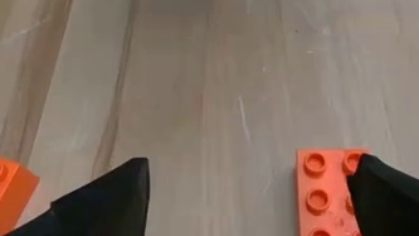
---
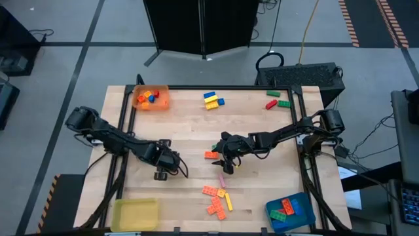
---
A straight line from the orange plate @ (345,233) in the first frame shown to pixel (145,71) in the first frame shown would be 0.141 m long.
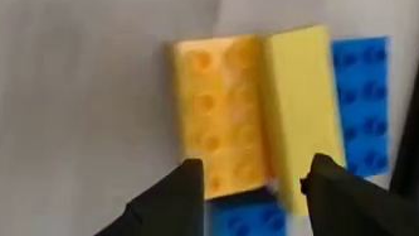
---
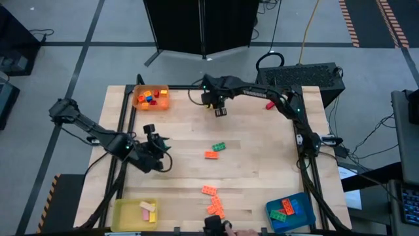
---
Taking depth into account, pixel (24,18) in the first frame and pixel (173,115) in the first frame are 0.140 m apart.
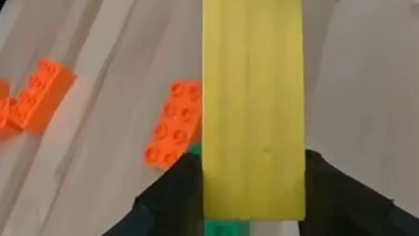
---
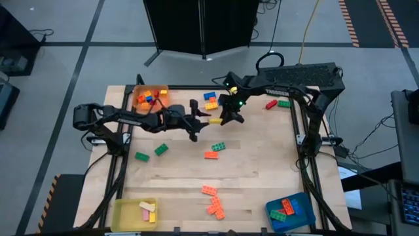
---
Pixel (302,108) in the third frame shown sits 0.148 m from the camera.
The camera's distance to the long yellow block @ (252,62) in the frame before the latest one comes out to 0.092 m.
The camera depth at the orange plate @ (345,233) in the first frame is 0.157 m.
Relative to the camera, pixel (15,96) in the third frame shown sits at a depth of 0.152 m.
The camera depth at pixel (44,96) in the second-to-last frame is 0.360 m.
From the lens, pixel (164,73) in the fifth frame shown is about 0.324 m away.
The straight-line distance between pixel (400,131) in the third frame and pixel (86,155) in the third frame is 0.155 m.
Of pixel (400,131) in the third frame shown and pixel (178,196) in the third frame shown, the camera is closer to pixel (178,196) in the third frame shown.
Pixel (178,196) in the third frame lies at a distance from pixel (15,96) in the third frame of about 0.101 m.
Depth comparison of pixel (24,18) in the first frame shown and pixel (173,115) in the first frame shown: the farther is pixel (24,18) in the first frame shown.
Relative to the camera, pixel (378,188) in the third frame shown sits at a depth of 0.084 m.
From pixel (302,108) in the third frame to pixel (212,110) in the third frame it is 0.033 m.
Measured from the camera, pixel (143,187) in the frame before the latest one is 0.291 m away.
